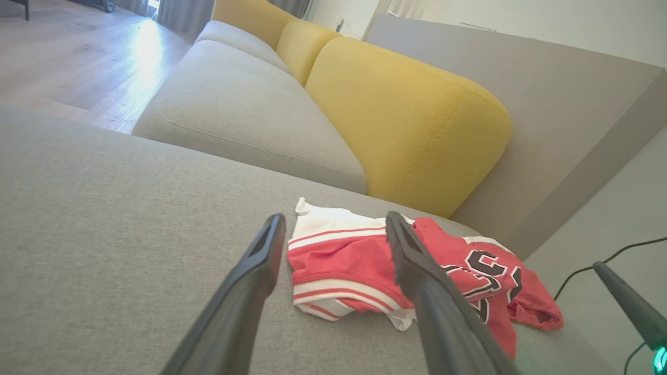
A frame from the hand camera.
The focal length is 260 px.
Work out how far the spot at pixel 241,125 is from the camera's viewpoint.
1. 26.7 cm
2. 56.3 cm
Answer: 2.
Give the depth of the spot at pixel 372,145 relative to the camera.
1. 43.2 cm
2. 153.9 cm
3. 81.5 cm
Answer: 3.
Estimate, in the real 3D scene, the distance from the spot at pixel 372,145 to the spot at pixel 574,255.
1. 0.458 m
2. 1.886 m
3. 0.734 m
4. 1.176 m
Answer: 3.
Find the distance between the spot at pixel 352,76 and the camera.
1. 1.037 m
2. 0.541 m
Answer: 1.
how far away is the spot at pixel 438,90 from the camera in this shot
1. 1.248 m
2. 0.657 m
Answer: 2.
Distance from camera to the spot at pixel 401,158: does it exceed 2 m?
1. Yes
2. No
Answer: 2.
